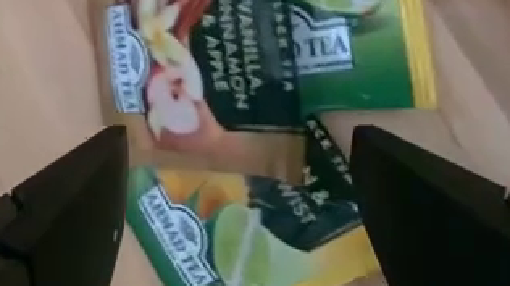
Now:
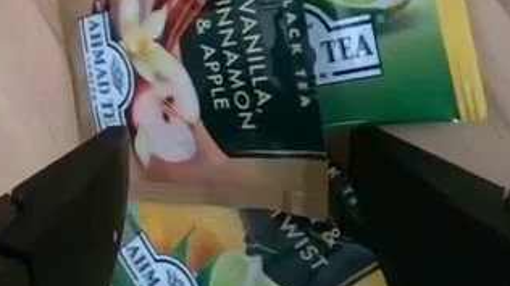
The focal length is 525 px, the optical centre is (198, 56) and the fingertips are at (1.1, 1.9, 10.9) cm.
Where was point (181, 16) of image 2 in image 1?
[190, 11]
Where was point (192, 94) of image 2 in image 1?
[198, 77]
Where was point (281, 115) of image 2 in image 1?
[269, 97]
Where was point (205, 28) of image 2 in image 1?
[210, 22]
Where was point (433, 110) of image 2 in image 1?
[394, 99]
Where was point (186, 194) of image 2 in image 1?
[191, 161]
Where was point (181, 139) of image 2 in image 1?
[187, 115]
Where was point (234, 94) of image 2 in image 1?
[232, 78]
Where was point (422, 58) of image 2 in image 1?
[386, 56]
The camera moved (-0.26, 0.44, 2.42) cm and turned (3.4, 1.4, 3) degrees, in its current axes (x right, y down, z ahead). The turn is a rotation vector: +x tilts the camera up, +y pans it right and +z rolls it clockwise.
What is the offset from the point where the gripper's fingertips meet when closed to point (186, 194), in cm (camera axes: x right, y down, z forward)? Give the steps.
Match in image 1: (191, 161)
Lens distortion: small
Corrected for the turn = (191, 161) rotated by (-3.4, -1.4, -3) degrees = (184, 194)
Shift in x = 184 - 186 = -2 px, too small to triangulate
Estimated depth: about 12.7 cm
Right of the camera = (x - centre x) * depth / focal length = (186 - 198) * 12.7 / 525 = -0.3 cm
Down from the camera = (y - centre y) * depth / focal length = (194 - 56) * 12.7 / 525 = 3.3 cm
Offset = (right, down, depth) - fingertips = (-0.3, 3.3, 12.7) - (1.1, 1.9, 10.9) = (-1.4, 1.4, 1.8) cm
Between the fingers? no
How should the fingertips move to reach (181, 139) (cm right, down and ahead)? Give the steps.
Match in image 1: (187, 115)
Lens distortion: small
Corrected for the turn = (187, 115) rotated by (-3.4, -1.4, -3) degrees = (178, 148)
Shift in y = 148 - 139 = 9 px, too small to triangulate
Estimated depth: about 12.6 cm
Right of the camera = (x - centre x) * depth / focal length = (181 - 198) * 12.6 / 525 = -0.4 cm
Down from the camera = (y - centre y) * depth / focal length = (139 - 56) * 12.6 / 525 = 2.0 cm
Offset = (right, down, depth) - fingertips = (-0.4, 2.0, 12.6) - (1.1, 1.9, 10.9) = (-1.5, 0.1, 1.7) cm
Between the fingers? no
